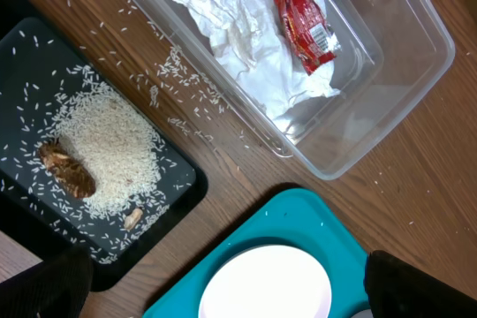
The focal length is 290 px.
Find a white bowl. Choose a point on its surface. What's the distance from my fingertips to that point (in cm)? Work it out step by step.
Where the fingertips would meet: at (227, 261), depth: about 9.5 cm
White bowl: at (270, 283), depth: about 39.6 cm
Forward = object depth - fingertip depth = 39.6 - 9.5 = 30.1 cm
Right of the fingertips: about 5.6 cm
Down from the fingertips: about 13.8 cm
Total distance = sqrt(forward^2 + right^2 + down^2) = sqrt(30.1^2 + 5.6^2 + 13.8^2) = 33.6 cm
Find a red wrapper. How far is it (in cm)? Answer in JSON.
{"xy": [310, 34], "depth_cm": 32.2}
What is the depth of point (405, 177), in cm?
41.7
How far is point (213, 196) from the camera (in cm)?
36.1
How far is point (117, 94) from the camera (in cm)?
31.3
